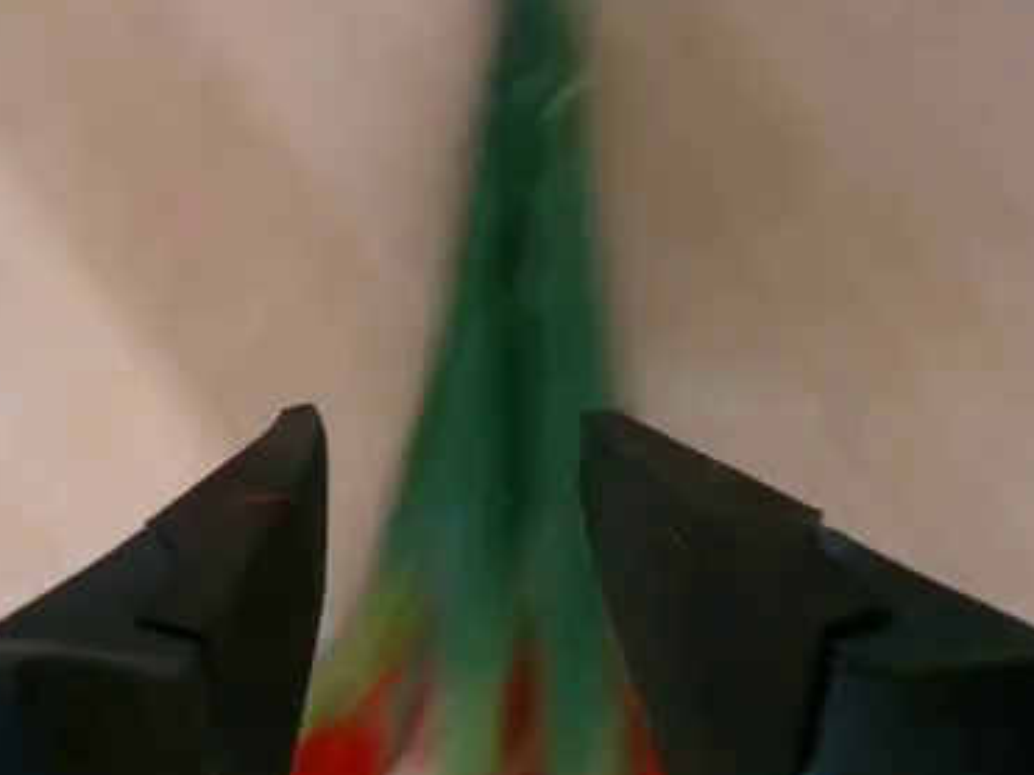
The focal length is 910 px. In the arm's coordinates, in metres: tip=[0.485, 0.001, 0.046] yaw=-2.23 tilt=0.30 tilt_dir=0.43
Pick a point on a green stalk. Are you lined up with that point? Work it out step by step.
Green stalk: at (505, 349)
Where the gripper would land: (513, 371)
Error right in the picture: about -0.002 m
Error up in the picture: about 0.004 m
Picture right, in the arm's axes = (cos(yaw), sin(yaw)) = (cos(-2.23), sin(-2.23)) = (-0.612, -0.790)
Picture up, in the arm's axes = (-sin(yaw), cos(yaw)) = (0.790, -0.612)
Move = error right * picture right + error up * picture up = -0.002 * (-0.612, -0.790) + 0.004 * (0.790, -0.612) = (0.004, -0.001) m
Target = tip + move = (0.485, 0.001) + (0.004, -0.001) = (0.489, 0.000) m
Length of the move = sqrt(0.004^2 + (-0.001)^2) = 0.004 m
Lined up (within 0.02 m)? 0.004 < 0.02, so yes
